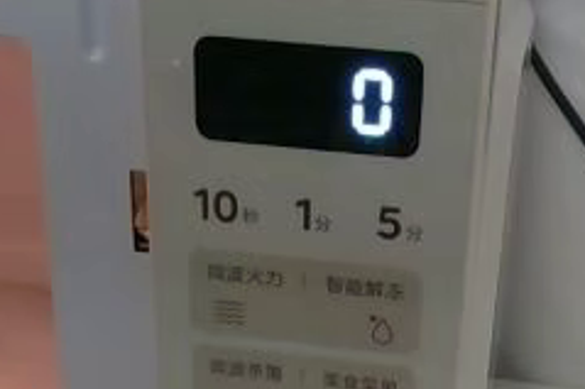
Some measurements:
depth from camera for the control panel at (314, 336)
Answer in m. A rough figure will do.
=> Approx. 0.25 m
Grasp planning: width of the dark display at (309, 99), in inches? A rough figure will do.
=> Approx. 1 in
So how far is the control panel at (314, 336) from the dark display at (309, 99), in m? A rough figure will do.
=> Approx. 0.06 m
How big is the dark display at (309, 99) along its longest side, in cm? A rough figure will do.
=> Approx. 5 cm
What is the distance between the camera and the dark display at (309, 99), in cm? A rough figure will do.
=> Approx. 22 cm
